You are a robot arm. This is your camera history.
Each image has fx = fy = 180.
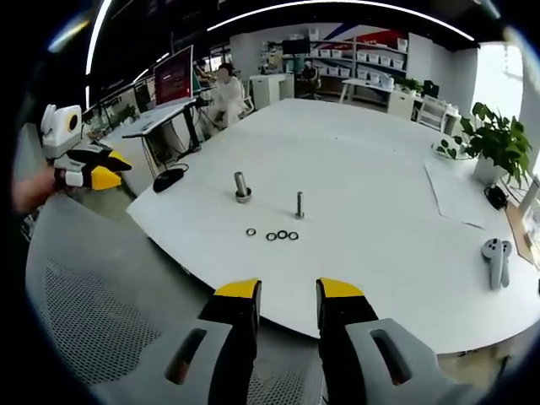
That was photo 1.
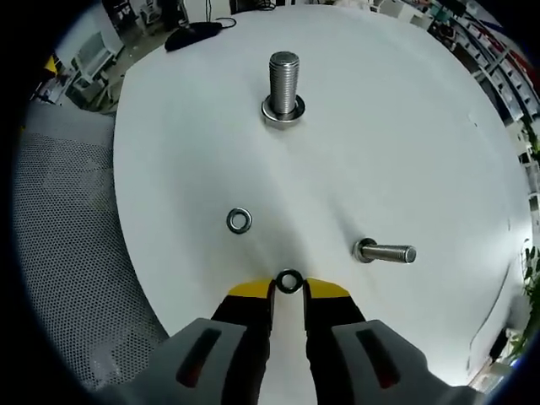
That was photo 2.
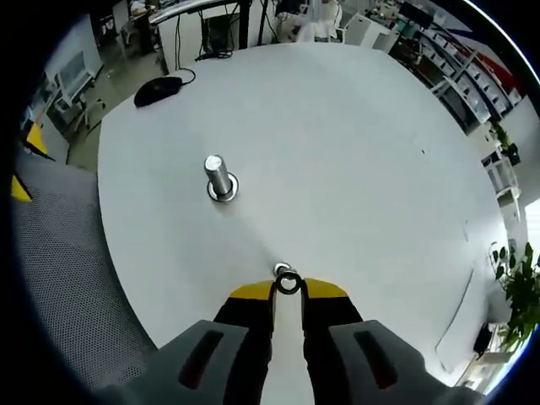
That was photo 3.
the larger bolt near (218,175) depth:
15.8 cm
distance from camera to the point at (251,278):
18.1 cm
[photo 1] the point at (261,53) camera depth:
389.2 cm
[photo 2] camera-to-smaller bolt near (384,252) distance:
9.0 cm
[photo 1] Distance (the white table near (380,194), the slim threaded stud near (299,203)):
21.1 cm
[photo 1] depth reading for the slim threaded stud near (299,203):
32.2 cm
